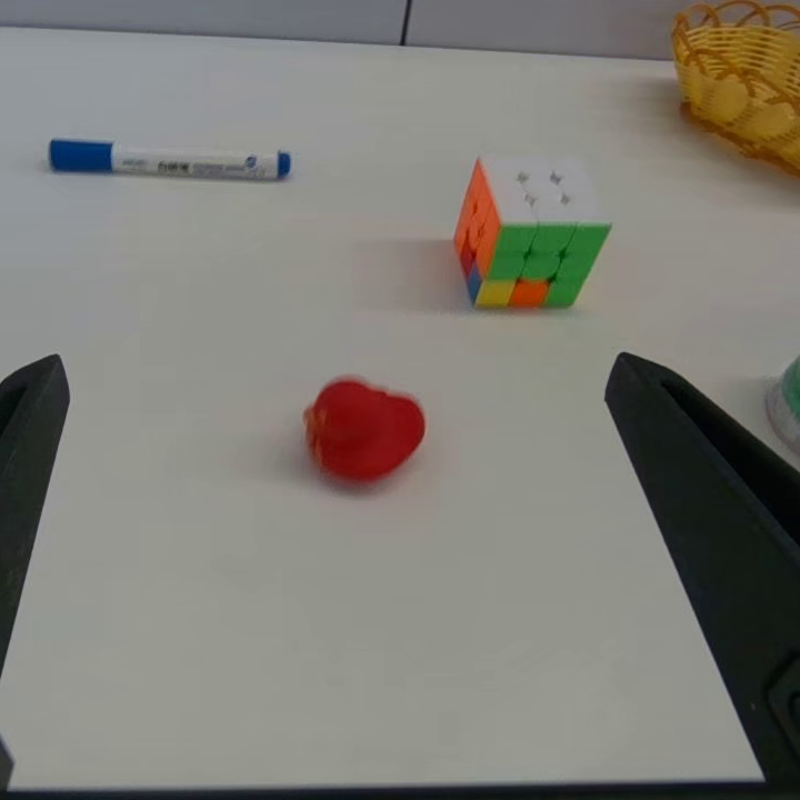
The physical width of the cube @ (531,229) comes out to 7.9 centimeters.
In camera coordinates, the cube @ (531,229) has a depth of 33.8 centimeters.
